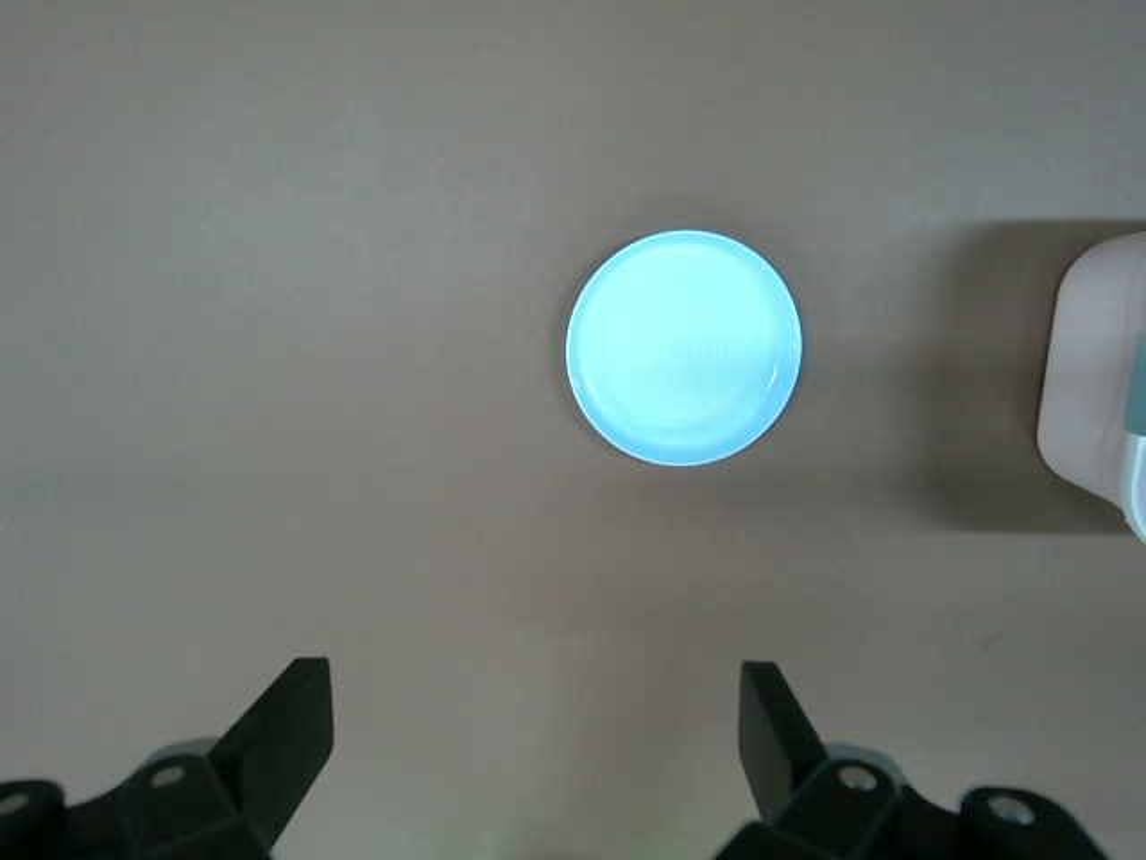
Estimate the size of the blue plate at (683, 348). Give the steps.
Physical size: about 18.6 cm
Opposite edges: (566, 348), (801, 348)
Size in the image = 801 - 566 = 235 px
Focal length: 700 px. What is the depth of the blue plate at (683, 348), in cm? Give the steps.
Distance = focal length * physical size / size in the image = 700 * 18.6 / 235 = 55.4 cm
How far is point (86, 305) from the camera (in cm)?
56.7
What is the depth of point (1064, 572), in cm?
60.3
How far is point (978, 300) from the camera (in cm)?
55.6
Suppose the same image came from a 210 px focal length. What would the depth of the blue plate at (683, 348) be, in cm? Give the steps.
Distance = focal length * physical size / size in the image = 210 * 18.6 / 235 = 16.6 cm
